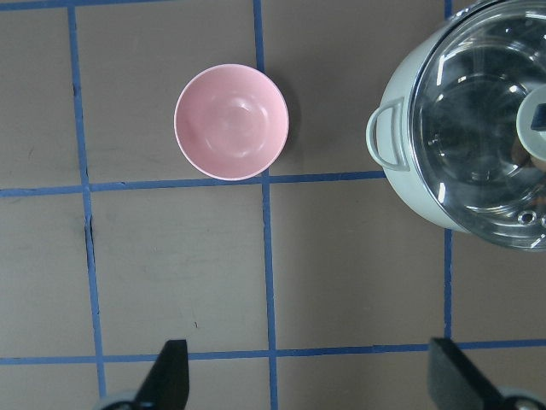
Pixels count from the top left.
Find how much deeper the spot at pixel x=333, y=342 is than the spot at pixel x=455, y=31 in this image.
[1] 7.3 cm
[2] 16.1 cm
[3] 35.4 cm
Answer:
[2] 16.1 cm
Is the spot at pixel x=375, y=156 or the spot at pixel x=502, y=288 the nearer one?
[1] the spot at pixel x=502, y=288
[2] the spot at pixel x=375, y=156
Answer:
[2] the spot at pixel x=375, y=156
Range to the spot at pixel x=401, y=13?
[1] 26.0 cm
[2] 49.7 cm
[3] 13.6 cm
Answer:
[2] 49.7 cm
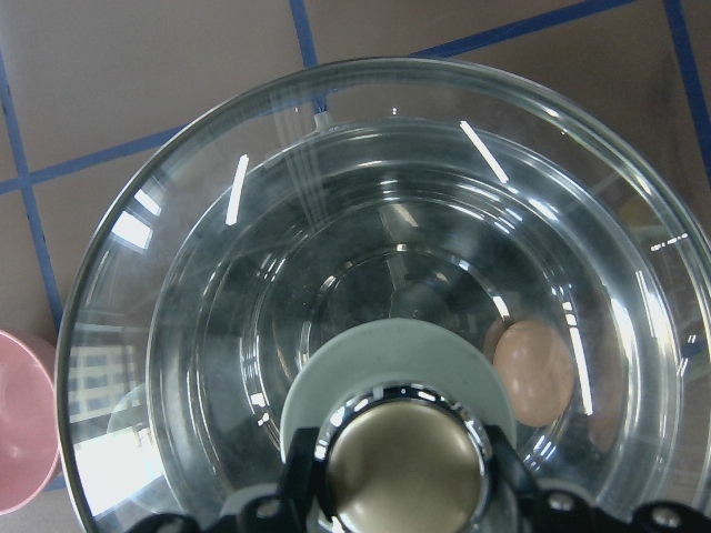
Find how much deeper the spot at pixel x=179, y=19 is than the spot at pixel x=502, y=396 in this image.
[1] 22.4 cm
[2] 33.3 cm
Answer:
[1] 22.4 cm
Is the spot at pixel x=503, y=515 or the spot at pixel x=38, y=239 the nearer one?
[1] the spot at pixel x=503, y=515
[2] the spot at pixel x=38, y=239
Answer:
[1] the spot at pixel x=503, y=515
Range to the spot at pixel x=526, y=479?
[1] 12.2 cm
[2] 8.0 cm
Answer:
[1] 12.2 cm
